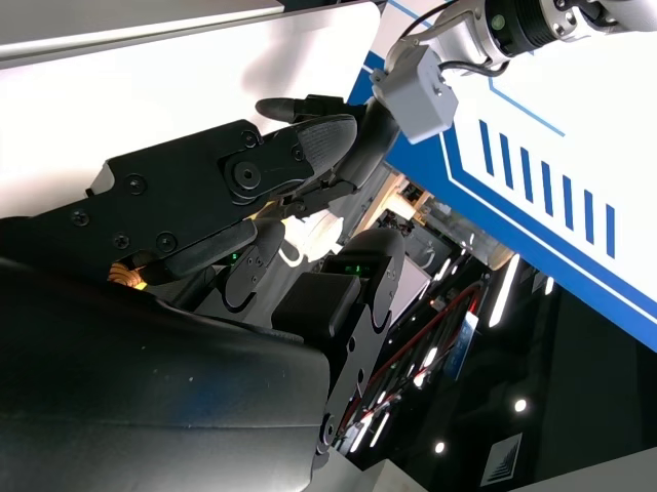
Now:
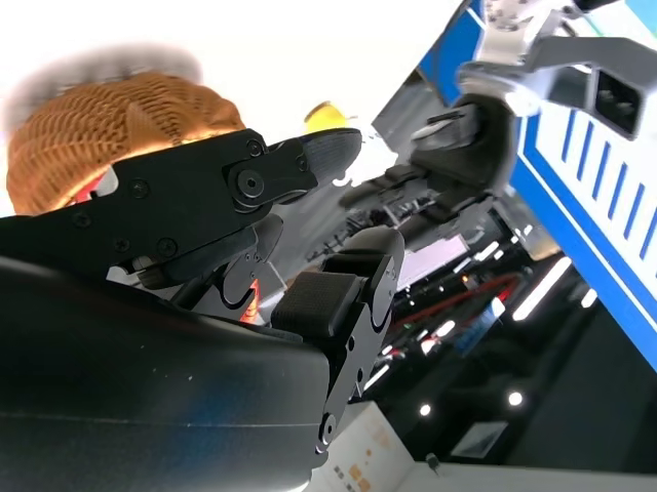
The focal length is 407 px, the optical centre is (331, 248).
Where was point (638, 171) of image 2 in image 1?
[558, 166]
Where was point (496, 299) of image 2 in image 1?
[468, 313]
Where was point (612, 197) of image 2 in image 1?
[544, 194]
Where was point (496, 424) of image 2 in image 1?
[512, 438]
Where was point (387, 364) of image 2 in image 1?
[387, 411]
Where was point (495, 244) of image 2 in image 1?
[448, 261]
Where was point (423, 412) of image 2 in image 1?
[438, 450]
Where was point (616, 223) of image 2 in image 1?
[556, 217]
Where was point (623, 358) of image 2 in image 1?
[600, 331]
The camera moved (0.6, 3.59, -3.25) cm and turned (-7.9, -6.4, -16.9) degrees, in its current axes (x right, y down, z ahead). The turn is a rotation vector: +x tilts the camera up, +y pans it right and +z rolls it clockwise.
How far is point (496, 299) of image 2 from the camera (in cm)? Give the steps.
Match in image 1: (468, 313)
Lens distortion: small
With the camera's turn undone = (468, 313) rotated by (7.9, 6.4, 16.9) degrees = (499, 303)
Shift in y = 303 - 299 = 4 px, too small to triangulate
Depth by eye ≈ 413.4 cm
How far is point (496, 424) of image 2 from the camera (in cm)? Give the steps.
Match in image 1: (512, 438)
Lens distortion: small
With the camera's turn undone = (512, 438) rotated by (7.9, 6.4, 16.9) degrees = (500, 431)
Shift in y = 431 - 424 = 7 px, too small to triangulate
Depth by eye ≈ 290.7 cm
